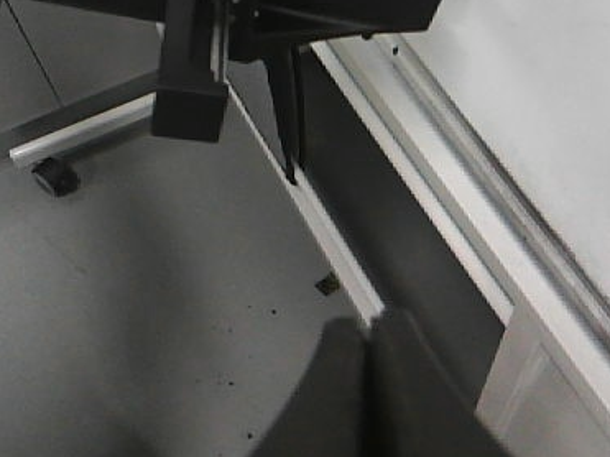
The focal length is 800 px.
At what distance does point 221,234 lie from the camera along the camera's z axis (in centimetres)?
126.2

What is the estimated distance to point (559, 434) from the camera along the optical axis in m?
0.43

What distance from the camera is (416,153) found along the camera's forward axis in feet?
1.32

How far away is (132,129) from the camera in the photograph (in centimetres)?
135.2

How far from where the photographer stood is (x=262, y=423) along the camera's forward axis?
1107 mm

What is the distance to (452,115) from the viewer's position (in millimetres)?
345

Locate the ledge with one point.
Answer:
[531, 257]

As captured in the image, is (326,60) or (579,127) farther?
(326,60)

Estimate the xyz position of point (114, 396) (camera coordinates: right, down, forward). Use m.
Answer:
(-0.253, 0.223, 1.138)

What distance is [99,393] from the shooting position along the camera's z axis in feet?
3.75

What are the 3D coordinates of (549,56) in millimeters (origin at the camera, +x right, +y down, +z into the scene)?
(79, -55, 252)

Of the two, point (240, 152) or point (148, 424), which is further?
point (240, 152)

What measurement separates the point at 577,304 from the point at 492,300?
0.10 meters

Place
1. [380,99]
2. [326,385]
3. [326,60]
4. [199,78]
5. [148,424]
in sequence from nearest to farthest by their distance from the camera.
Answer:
[326,385], [199,78], [380,99], [326,60], [148,424]

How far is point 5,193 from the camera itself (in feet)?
4.35

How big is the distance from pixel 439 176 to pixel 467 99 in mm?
68

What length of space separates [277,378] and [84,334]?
11.14 inches

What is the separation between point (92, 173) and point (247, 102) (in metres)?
0.61
